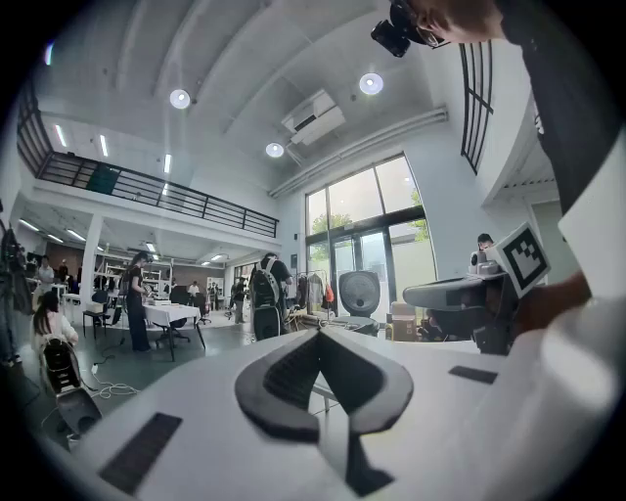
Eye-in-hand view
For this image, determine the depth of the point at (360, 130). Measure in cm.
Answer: 354.8 cm
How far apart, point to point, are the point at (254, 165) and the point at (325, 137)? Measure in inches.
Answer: 110.5 in
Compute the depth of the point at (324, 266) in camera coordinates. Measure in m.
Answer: 4.482 m
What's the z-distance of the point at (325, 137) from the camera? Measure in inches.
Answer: 160.1 in
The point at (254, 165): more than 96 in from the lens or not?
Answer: yes
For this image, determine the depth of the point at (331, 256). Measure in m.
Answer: 4.299 m
